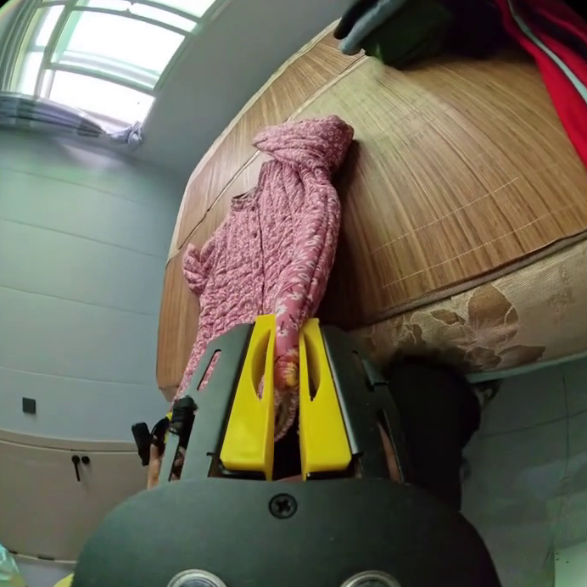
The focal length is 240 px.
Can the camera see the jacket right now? Yep
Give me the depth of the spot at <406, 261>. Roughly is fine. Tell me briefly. In camera coordinates, the spot at <406, 261> has a depth of 32 centimetres.
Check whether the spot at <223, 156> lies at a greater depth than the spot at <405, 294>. Yep
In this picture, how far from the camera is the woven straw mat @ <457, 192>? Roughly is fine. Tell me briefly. The woven straw mat @ <457, 192> lies at roughly 28 centimetres from the camera.
